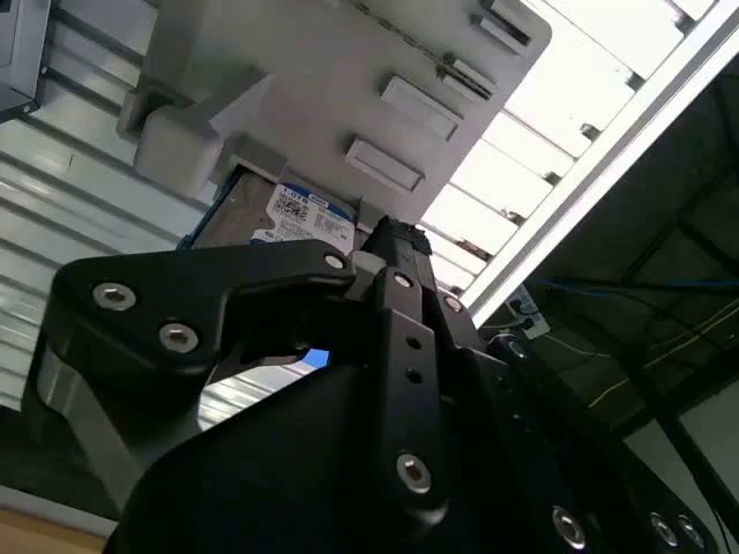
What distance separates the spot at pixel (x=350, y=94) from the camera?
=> Its depth is about 303 mm.
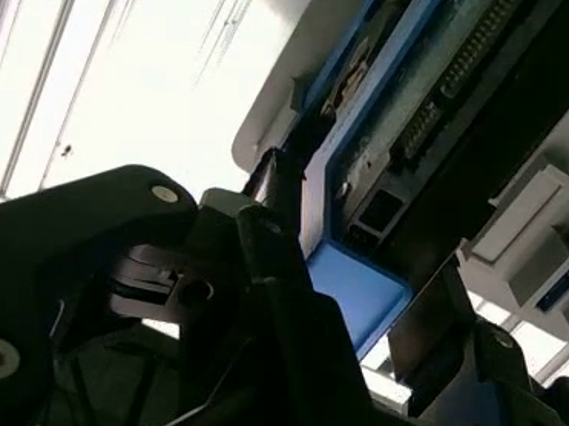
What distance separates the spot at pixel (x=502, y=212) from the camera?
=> Its depth is about 271 mm.
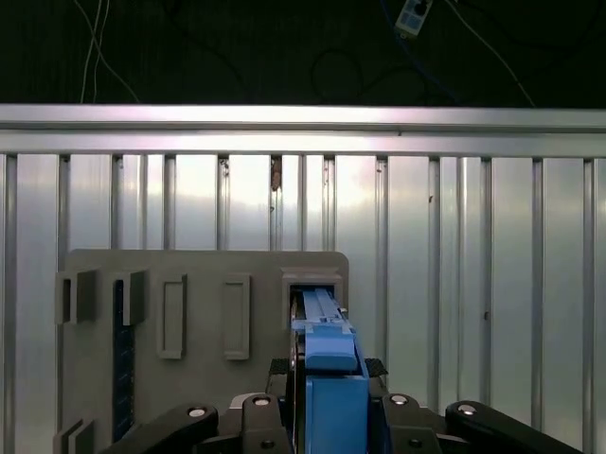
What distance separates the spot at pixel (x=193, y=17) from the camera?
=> Its depth is about 1098 mm.
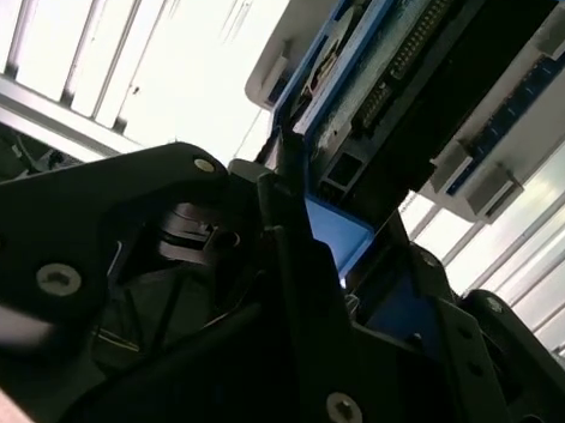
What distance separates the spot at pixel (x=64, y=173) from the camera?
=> Its depth is about 86 mm.
